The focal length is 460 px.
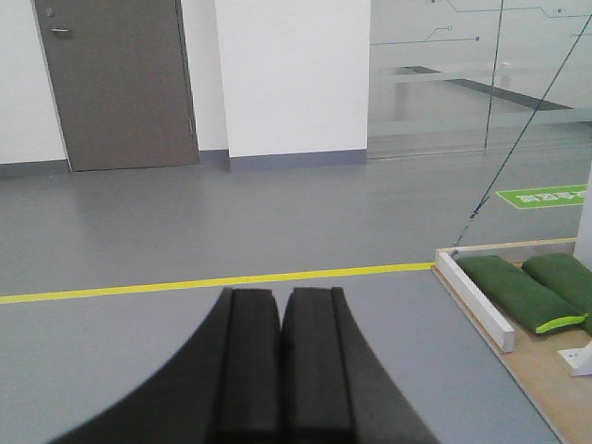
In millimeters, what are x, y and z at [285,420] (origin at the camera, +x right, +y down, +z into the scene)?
(-2, 35, 85)

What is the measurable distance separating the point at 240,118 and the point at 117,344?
184.7 centimetres

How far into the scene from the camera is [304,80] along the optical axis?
2960 mm

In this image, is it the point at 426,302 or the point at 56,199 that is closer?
the point at 426,302

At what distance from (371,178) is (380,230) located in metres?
0.764

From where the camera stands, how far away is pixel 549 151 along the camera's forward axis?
327.5 centimetres

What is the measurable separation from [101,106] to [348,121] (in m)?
1.689

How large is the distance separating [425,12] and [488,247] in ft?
5.994

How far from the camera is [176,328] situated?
160.2 cm

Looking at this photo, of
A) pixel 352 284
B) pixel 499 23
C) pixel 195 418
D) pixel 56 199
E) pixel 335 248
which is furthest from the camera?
pixel 499 23

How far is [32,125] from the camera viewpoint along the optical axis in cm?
314.1

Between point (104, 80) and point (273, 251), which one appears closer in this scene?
point (273, 251)

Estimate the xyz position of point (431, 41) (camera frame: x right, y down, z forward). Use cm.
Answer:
(89.0, -118.8, 305.4)

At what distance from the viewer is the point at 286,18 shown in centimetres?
280.0

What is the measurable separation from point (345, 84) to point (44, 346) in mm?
2268

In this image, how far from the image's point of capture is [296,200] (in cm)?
264.0

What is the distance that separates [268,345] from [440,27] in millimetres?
3336

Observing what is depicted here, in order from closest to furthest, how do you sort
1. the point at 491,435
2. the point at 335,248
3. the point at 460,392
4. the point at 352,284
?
the point at 491,435
the point at 460,392
the point at 352,284
the point at 335,248

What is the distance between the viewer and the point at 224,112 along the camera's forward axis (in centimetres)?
322.5

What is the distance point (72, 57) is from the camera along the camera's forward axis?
2991 millimetres

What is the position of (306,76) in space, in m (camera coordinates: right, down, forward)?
(0.065, -0.934, 2.952)

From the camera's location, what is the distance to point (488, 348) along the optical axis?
1466 mm
